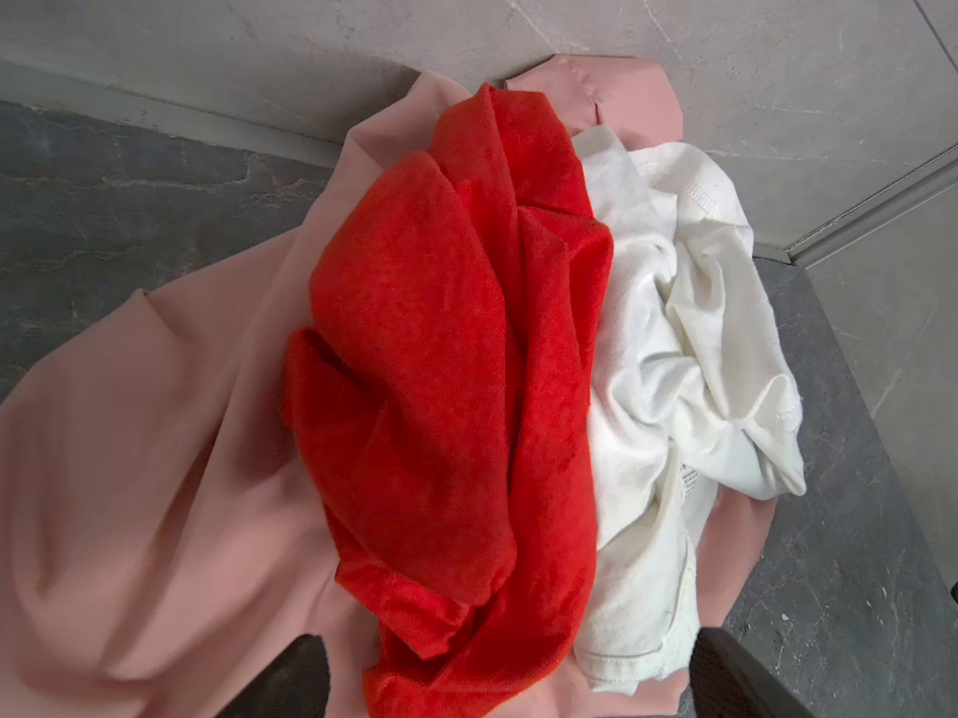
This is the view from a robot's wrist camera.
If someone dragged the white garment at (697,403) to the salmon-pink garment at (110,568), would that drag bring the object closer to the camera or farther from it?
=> closer
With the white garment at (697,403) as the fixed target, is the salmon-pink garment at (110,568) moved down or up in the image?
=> up
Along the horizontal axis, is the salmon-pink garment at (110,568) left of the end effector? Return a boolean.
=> True
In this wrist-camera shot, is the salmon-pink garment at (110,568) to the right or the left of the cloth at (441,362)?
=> left
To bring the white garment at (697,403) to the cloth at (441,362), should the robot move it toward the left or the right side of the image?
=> left
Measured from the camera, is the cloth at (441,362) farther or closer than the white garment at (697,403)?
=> closer
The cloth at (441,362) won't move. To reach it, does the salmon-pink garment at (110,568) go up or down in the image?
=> up
